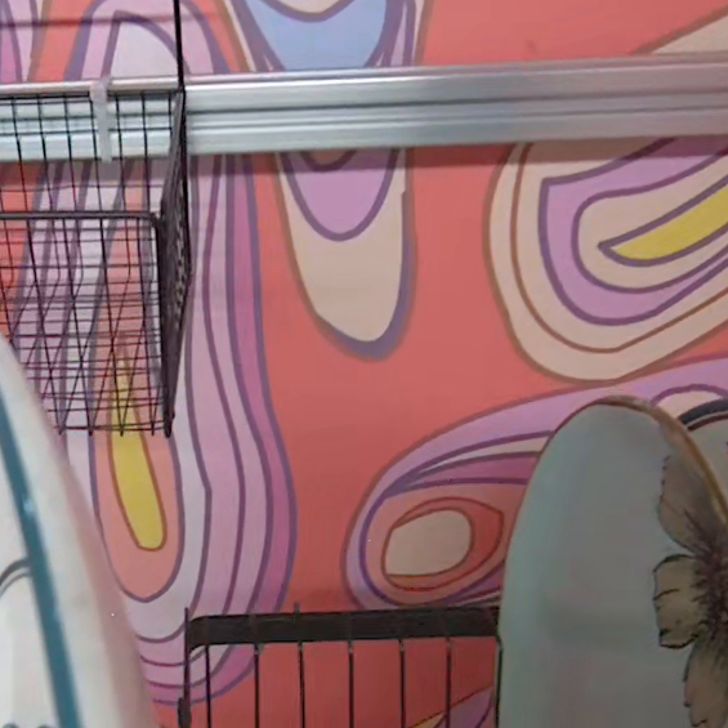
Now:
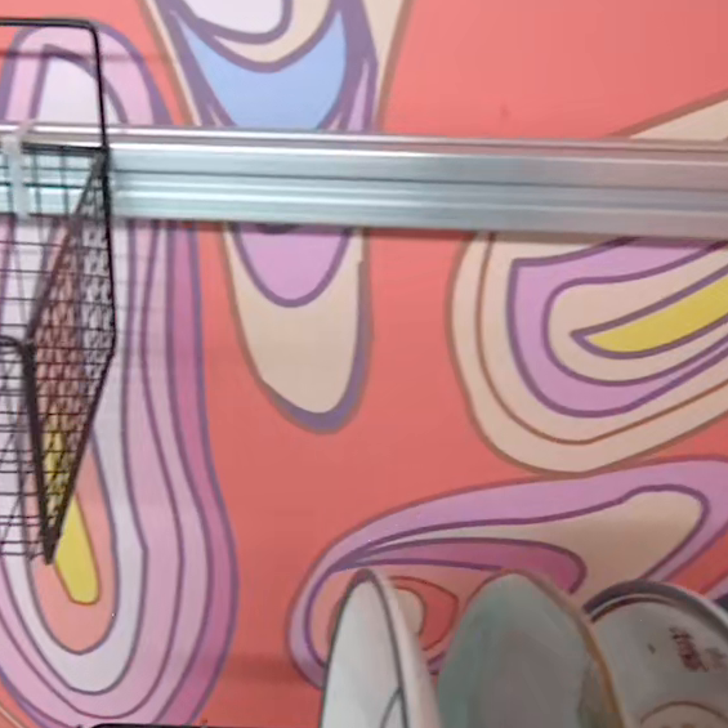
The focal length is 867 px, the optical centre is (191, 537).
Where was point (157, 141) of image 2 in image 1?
[223, 83]
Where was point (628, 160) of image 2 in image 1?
[645, 68]
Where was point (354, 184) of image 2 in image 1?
[400, 109]
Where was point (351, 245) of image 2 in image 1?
[395, 176]
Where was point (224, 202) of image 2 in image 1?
[283, 134]
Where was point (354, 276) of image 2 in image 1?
[399, 205]
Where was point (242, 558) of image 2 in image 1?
[300, 491]
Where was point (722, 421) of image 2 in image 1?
out of view
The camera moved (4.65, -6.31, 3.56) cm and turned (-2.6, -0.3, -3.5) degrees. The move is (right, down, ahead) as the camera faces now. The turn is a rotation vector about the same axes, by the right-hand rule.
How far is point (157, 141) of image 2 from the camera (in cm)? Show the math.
Match in image 1: (223, 83)
Lens distortion: small, but non-square pixels can throw off triangulation
Estimated depth ≈ 37.9 cm
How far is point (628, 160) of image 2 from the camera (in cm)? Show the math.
Match in image 1: (645, 68)
Lens distortion: small, but non-square pixels can throw off triangulation
Estimated depth ≈ 36.3 cm
